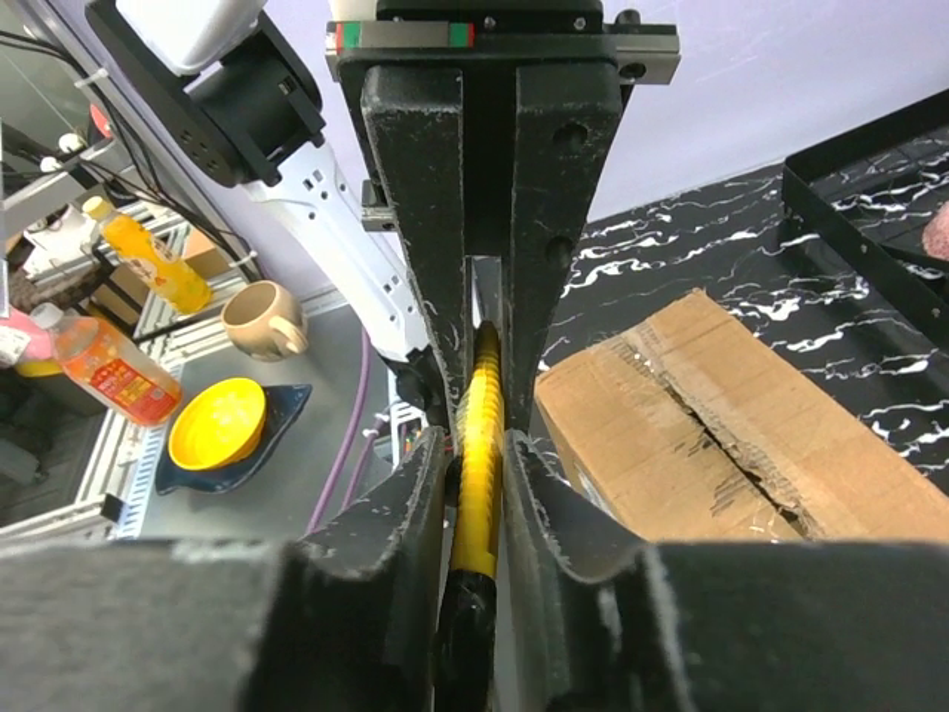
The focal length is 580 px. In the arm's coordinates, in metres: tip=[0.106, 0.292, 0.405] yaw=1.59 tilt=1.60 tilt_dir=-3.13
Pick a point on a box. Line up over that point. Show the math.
Box: pixel (697, 430)
Where the gripper would land: (473, 437)
Error right in the picture ≈ 0.079 m
Error up in the picture ≈ 0.126 m
Picture right, in the arm's axes = (cos(yaw), sin(yaw)) = (cos(1.59), sin(1.59)) = (-0.019, 1.000)
Picture up, in the arm's axes = (-sin(yaw), cos(yaw)) = (-1.000, -0.019)
Move = error right × picture right + error up × picture up = 0.079 × (-0.019, 1.000) + 0.126 × (-1.000, -0.019) = (-0.128, 0.077) m
Goal = tip + move = (0.106, 0.292) + (-0.128, 0.077) = (-0.022, 0.369) m
Length of the move = √((-0.128)² + 0.077²) = 0.149 m
Lined up to begin with (within 0.02 m)? 0.149 ≥ 0.02, so no
